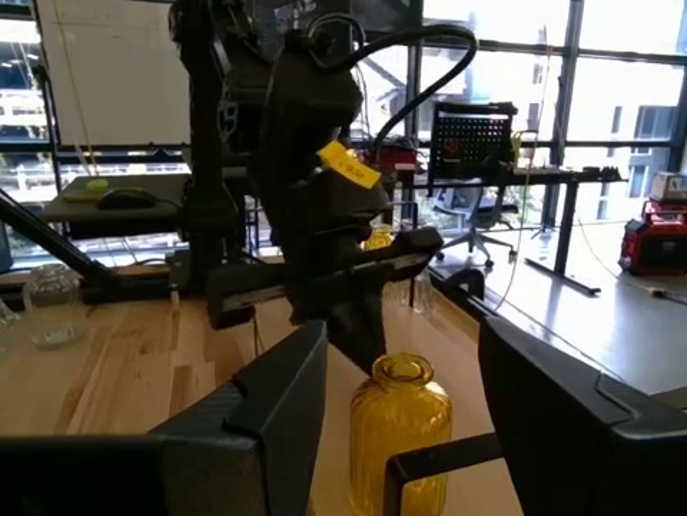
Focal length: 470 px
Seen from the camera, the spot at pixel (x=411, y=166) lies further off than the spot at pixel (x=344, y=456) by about 234 centimeters.
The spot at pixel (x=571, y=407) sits 7 centimeters from the camera.
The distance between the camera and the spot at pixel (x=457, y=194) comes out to 346 centimeters.
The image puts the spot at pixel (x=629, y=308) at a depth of 286 centimeters.
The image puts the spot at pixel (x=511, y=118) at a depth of 253 centimeters.
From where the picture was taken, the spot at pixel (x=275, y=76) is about 31 centimeters away.
